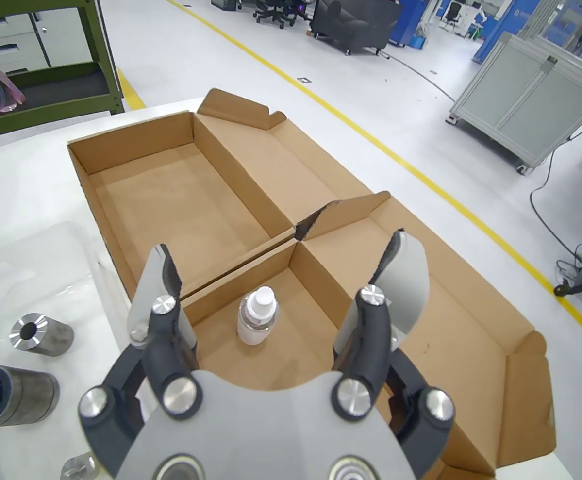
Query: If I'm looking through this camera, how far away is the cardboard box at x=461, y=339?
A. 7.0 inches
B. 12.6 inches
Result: B
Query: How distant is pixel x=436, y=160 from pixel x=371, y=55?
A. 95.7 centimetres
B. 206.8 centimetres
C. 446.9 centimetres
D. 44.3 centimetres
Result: B
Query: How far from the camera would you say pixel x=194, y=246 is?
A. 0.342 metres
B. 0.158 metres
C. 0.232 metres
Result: A
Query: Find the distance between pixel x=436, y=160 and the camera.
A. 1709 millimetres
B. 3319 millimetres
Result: A
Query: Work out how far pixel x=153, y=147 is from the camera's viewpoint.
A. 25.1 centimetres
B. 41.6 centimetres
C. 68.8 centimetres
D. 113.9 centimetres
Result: B
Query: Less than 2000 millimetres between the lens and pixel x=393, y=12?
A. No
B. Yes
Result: A
